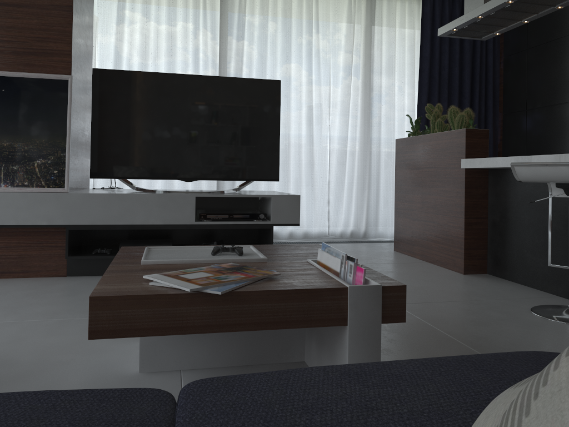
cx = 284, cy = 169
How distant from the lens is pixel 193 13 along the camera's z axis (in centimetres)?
460

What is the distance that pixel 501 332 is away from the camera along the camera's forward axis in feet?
6.62

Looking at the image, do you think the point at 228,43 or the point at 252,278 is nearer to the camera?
the point at 252,278

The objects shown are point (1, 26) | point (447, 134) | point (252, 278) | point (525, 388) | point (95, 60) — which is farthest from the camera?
point (95, 60)

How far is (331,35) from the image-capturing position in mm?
4900

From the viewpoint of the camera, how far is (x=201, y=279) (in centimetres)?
128

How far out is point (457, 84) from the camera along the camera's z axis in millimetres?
5102

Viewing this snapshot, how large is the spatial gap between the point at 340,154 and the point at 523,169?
8.86 ft

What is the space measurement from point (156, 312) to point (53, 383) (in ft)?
1.84

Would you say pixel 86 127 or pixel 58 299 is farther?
pixel 86 127

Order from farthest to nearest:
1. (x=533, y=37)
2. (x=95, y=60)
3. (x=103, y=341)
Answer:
(x=533, y=37), (x=95, y=60), (x=103, y=341)

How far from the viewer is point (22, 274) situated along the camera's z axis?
288cm

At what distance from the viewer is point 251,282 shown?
1.31 meters

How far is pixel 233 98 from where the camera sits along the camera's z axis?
10.9ft

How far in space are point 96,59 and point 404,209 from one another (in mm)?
3011

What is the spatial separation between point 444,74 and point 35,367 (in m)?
4.60

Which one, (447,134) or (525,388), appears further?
(447,134)

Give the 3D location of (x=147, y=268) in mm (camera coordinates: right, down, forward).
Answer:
(-414, 298, 1484)

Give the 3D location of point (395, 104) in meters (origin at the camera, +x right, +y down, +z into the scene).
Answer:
(1.15, -0.67, 5.08)

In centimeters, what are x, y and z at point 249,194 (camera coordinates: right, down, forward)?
(-23, 16, 321)

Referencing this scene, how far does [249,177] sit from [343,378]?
2.60m

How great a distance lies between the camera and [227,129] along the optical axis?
3.31 metres

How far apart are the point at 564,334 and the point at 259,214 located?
1783 millimetres
